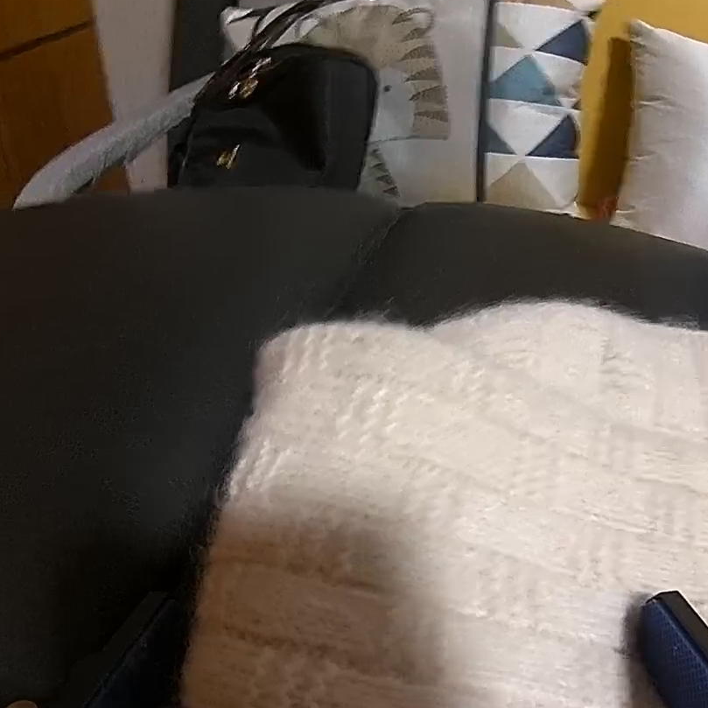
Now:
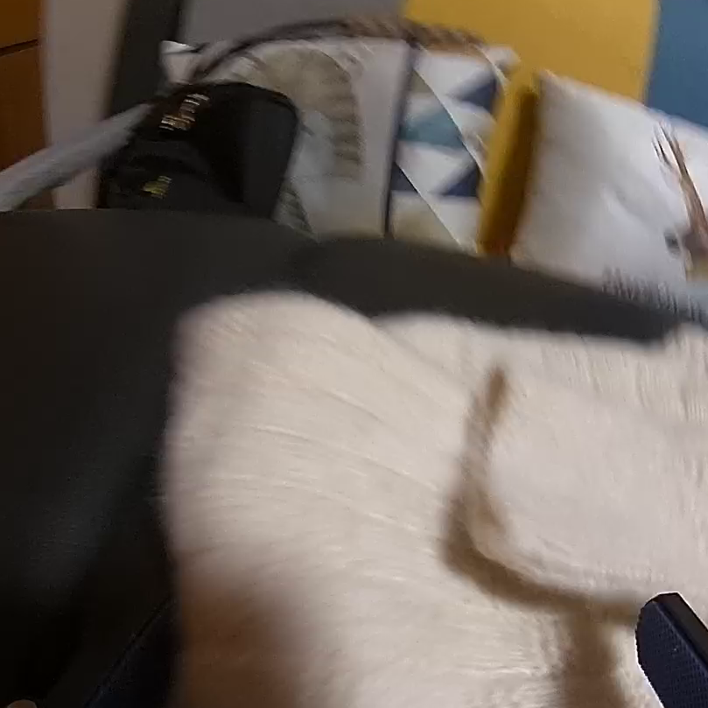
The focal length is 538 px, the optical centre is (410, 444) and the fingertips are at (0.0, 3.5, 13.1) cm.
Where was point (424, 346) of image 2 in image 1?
[536, 357]
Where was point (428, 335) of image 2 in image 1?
[543, 339]
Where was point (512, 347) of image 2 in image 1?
[647, 350]
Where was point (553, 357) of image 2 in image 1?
[705, 363]
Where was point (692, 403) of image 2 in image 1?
out of view
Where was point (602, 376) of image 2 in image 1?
out of view
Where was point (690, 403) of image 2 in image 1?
out of view
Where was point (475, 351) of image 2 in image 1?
[603, 356]
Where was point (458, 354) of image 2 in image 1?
[580, 361]
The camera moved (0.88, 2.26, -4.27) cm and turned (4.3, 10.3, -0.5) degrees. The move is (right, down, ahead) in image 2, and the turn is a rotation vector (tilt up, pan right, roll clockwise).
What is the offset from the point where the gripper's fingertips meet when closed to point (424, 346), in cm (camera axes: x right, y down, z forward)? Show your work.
Match in image 1: (536, 357)
Lens distortion: small
Without the rotation = (536, 357) rotated by (-4.3, -10.3, 0.5) degrees = (437, 400)
Shift in y = 400 − 346 = 54 px
Pixels from centre = 400 − 444 = -44 px
Depth = (focal length × move down − pixels from centre × move ahead) ÷ shift = (538 × 2.26 − (-44) × (-4.27)) ÷ 54 = (1215.88 − 187.88) ÷ 54 = 1028 ÷ 54 = 19.0 cm
Right of the camera = (x − centre x) × depth ÷ focal length = (424 − 410) × 19.0 ÷ 538 = 0.5 cm
Down from the camera = (y − centre y) × depth ÷ focal length = (346 − 444) × 19.0 ÷ 538 = -3.5 cm
Offset = (right, down, depth) − fingertips = (0.5, -3.5, 19.0) − (0.0, 3.5, 13.1) = (0.5, -7.0, 5.9) cm
Between the fingers? no
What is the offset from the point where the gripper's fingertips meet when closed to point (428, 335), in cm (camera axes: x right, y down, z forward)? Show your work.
Match in image 1: (543, 339)
Lens distortion: small
Without the rotation = (543, 339) rotated by (-4.3, -10.3, 0.5) degrees = (443, 383)
Shift in y = 383 − 335 = 48 px
Pixels from centre = 383 − 444 = -61 px
Depth = (focal length × move down − pixels from centre × move ahead) ÷ shift = (538 × 2.26 − (-61) × (-4.27)) ÷ 48 = (1215.88 − 260.47) ÷ 48 = 955.41 ÷ 48 = 19.9 cm
Right of the camera = (x − centre x) × depth ÷ focal length = (428 − 410) × 19.9 ÷ 538 = 0.7 cm
Down from the camera = (y − centre y) × depth ÷ focal length = (335 − 444) × 19.9 ÷ 538 = -4.0 cm
Offset = (right, down, depth) − fingertips = (0.7, -4.0, 19.9) − (0.0, 3.5, 13.1) = (0.7, -7.5, 6.8) cm
Between the fingers? no
